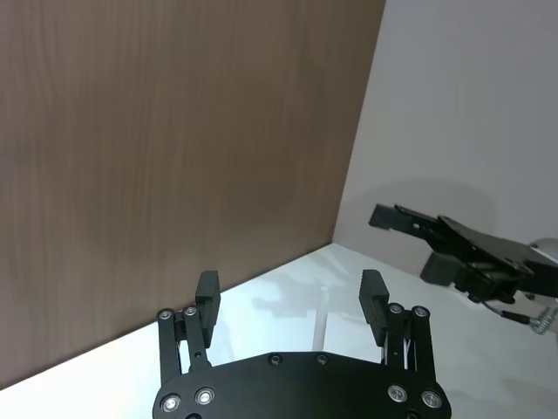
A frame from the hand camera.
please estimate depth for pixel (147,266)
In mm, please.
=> It's about 460 mm away.
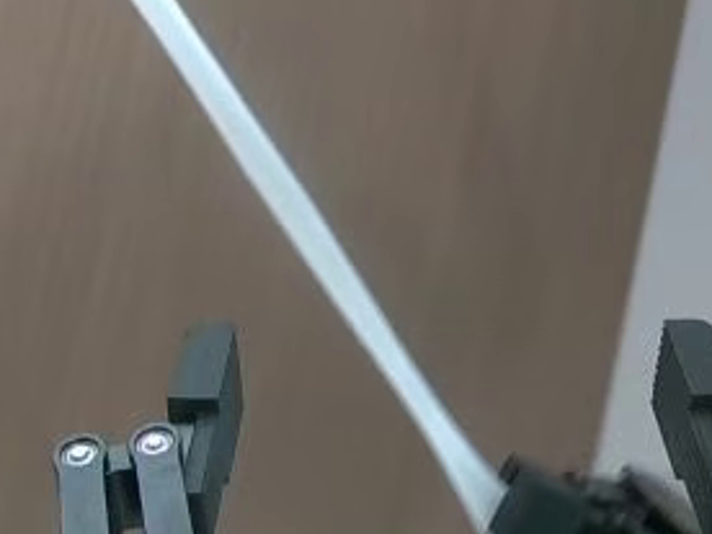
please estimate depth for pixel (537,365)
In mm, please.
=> It's about 814 mm away.
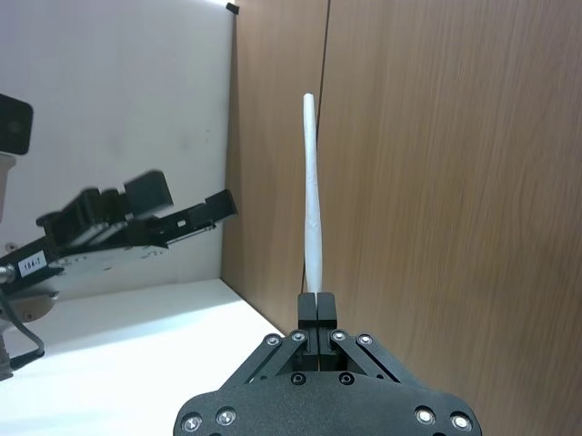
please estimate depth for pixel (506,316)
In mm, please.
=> It's about 360 mm away.
